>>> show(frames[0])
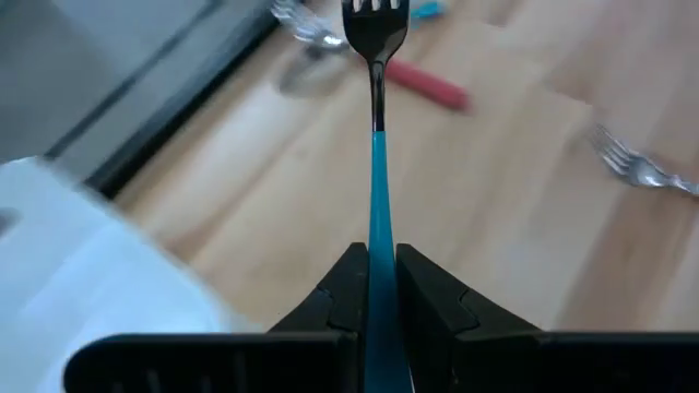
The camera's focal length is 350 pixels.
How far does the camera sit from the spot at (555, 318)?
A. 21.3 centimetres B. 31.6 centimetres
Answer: A.
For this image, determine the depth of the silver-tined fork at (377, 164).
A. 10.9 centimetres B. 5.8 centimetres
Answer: A.
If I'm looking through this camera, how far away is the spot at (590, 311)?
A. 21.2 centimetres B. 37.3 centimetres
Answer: A.
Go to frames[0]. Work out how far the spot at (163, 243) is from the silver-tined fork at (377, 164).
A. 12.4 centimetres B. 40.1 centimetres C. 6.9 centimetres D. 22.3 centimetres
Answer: D.
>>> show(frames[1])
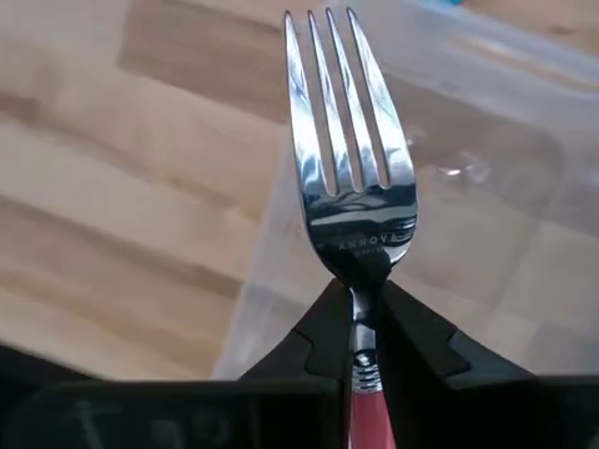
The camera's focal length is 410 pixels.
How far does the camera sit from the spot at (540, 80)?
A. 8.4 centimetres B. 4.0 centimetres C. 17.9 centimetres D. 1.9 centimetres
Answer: C.
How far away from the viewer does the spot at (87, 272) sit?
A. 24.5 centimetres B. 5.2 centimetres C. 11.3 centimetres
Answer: A.
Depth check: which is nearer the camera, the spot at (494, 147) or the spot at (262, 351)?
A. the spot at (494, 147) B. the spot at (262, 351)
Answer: A.
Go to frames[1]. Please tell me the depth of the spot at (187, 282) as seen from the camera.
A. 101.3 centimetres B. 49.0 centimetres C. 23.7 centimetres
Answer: C.
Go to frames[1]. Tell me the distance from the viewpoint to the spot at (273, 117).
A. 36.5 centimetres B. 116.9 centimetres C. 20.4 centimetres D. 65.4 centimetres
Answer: C.
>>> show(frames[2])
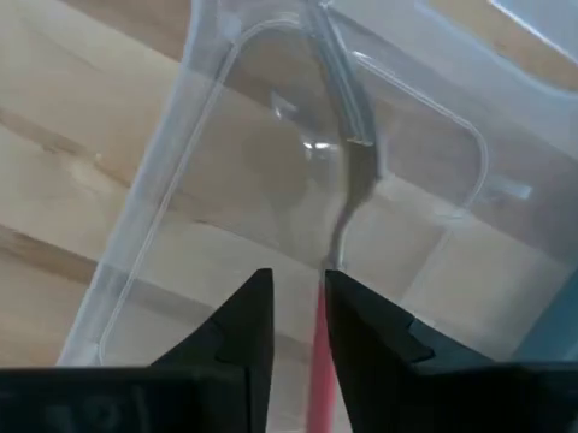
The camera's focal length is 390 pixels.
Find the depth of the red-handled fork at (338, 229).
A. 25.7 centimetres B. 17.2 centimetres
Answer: B.
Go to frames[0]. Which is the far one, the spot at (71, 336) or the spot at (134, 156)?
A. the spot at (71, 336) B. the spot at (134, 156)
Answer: B.
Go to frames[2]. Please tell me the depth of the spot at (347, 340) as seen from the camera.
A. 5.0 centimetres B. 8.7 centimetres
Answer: B.
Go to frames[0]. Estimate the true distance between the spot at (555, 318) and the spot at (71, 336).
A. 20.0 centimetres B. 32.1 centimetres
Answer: B.
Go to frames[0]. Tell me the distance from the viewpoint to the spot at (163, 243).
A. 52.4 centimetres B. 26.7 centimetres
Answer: B.
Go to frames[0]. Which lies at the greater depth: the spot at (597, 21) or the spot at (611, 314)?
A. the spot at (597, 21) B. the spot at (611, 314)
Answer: A.
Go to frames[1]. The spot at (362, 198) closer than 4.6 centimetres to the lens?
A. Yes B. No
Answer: B.
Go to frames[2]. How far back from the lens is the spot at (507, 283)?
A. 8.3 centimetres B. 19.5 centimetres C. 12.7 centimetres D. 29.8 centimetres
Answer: B.
